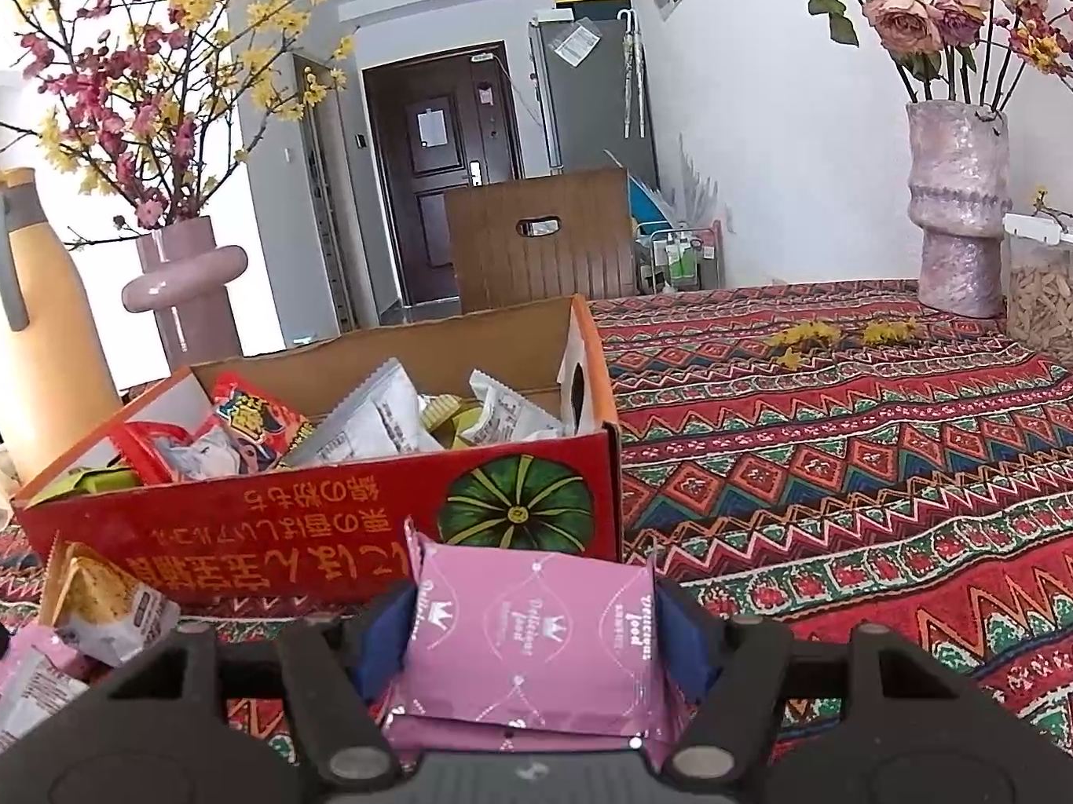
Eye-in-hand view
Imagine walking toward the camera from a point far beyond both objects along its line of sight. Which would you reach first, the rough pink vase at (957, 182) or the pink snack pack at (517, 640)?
the rough pink vase

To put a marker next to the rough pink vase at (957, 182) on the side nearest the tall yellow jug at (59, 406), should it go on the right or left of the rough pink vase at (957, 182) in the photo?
left

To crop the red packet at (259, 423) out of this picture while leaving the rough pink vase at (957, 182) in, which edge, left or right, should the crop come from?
left

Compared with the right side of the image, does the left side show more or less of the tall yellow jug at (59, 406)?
more

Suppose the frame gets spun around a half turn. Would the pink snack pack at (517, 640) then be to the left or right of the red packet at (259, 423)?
left

